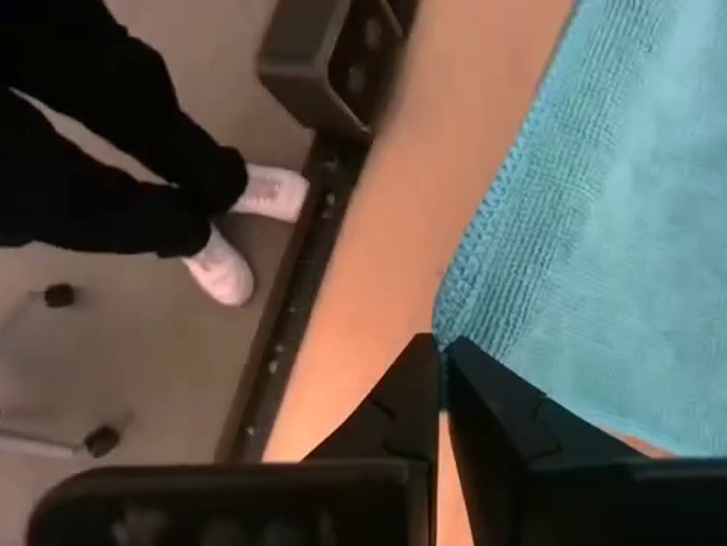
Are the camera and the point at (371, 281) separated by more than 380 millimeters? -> No.
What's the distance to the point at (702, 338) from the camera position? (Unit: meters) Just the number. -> 0.145
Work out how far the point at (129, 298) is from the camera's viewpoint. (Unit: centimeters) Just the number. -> 121.6
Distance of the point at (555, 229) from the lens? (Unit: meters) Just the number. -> 0.144
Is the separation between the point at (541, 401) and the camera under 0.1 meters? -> Yes.
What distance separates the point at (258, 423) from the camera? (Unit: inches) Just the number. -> 7.6
